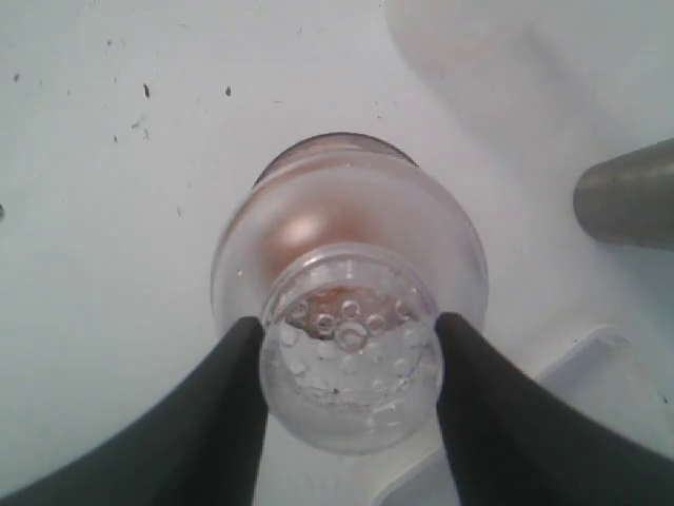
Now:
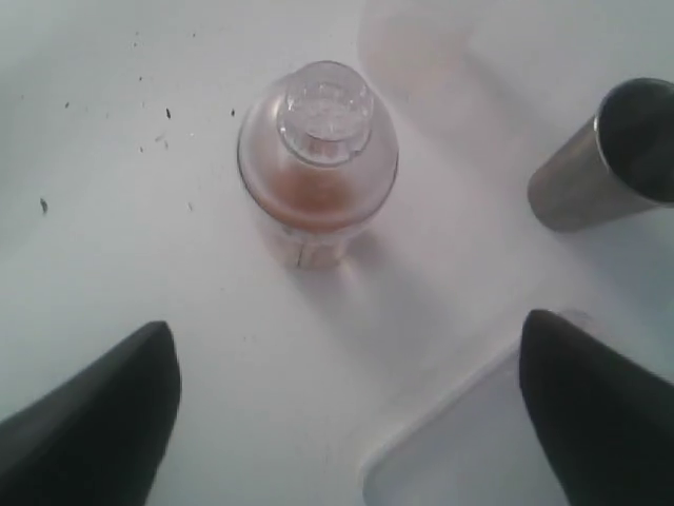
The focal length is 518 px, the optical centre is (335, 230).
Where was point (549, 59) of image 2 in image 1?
[614, 23]
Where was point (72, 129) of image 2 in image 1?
[24, 111]
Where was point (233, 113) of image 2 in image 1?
[228, 91]
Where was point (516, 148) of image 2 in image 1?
[565, 139]
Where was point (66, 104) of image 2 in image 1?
[16, 76]
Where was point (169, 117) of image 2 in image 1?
[147, 95]
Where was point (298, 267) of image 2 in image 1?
hidden
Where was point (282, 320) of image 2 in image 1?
hidden
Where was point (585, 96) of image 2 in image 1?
[650, 72]
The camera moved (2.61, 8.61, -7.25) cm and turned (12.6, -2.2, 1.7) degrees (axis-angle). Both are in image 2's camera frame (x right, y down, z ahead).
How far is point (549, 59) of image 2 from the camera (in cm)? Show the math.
Same point in image 1: (614, 23)
Lens distortion: small
With the camera's turn undone = (614, 23) rotated by (-12.6, 2.2, -1.7) degrees = (617, 135)
Disparity in y = 135 - 59 = 76 px
Pixels from centre = 135 - 230 = -95 px
Depth = (focal length × move down - pixels from centre × move ahead) / disparity = (518 × 8.61 - (-95) × (-7.25)) / 76 = (4459.98 - 688.75) / 76 = 3771.23 / 76 = 49.6 cm
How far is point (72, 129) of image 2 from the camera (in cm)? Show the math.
Same point in image 1: (24, 111)
Lens distortion: small
With the camera's turn undone = (24, 111) rotated by (-12.6, 2.2, -1.7) degrees = (56, 237)
Disparity in y = 237 - 129 = 108 px
Pixels from centre = 237 - 230 = 7 px
Depth = (focal length × move down - pixels from centre × move ahead) / disparity = (518 × 8.61 - 7 × (-7.25)) / 108 = (4459.98 - (-50.75)) / 108 = 4510.73 / 108 = 41.8 cm
